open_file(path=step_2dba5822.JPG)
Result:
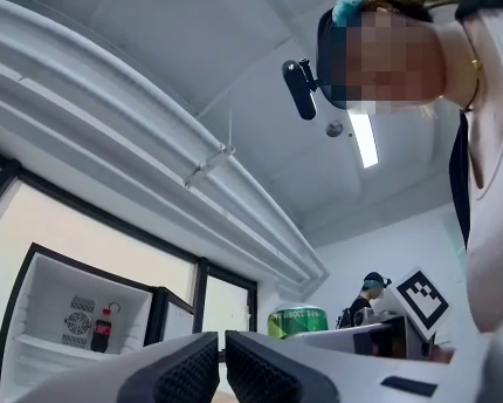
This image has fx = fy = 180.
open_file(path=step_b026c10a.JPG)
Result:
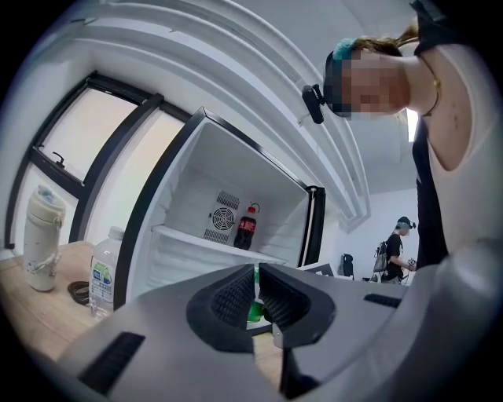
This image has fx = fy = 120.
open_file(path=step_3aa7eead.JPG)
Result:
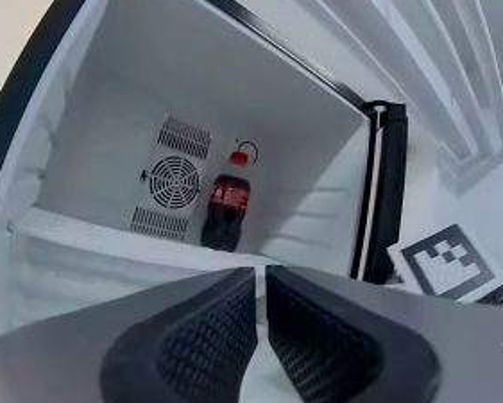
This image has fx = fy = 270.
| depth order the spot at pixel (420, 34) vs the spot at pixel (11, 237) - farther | The spot at pixel (420, 34) |
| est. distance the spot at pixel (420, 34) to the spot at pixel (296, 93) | 1.2 m |
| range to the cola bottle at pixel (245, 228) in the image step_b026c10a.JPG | 0.4 m |
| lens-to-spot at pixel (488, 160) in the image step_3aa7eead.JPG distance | 2.1 m |
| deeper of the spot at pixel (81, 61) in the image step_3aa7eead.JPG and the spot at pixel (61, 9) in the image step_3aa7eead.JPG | The spot at pixel (81, 61) in the image step_3aa7eead.JPG |
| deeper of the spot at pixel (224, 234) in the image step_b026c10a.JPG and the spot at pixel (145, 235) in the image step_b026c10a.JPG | The spot at pixel (224, 234) in the image step_b026c10a.JPG |
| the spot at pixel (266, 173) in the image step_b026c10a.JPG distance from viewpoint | 0.3 m |
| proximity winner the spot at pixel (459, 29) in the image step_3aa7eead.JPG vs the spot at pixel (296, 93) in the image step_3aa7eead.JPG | The spot at pixel (296, 93) in the image step_3aa7eead.JPG |
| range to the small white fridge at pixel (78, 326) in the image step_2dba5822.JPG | 0.3 m |
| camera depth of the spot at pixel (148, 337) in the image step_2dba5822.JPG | 0.4 m |
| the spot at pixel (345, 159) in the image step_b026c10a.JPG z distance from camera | 1.1 m |
